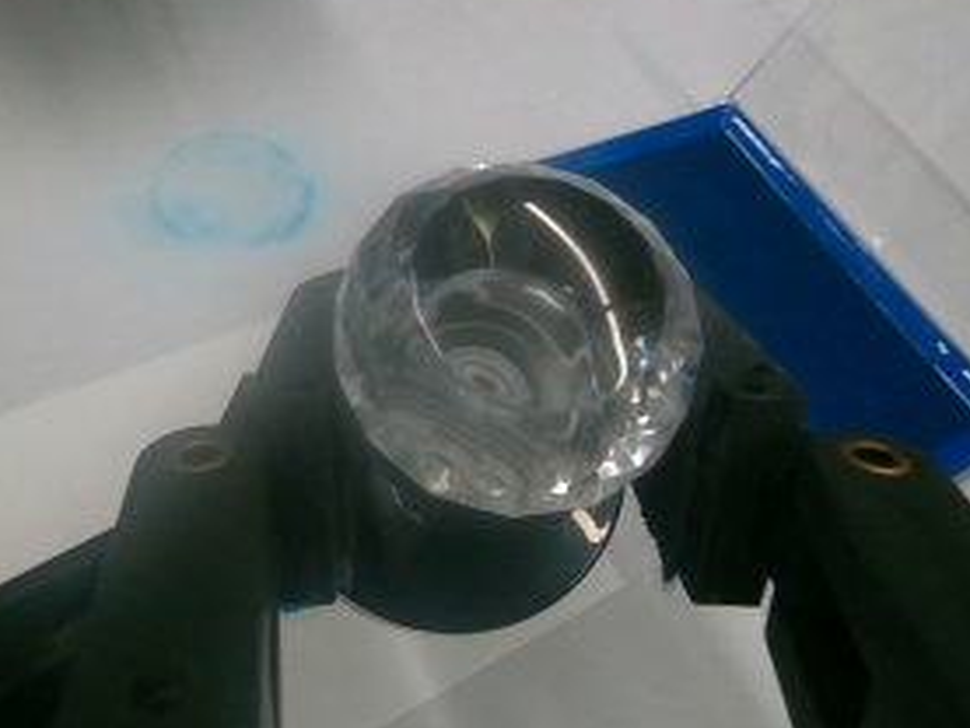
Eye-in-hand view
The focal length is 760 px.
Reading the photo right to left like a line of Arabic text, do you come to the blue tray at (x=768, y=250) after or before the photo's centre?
before
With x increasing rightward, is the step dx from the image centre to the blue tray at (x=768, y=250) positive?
yes
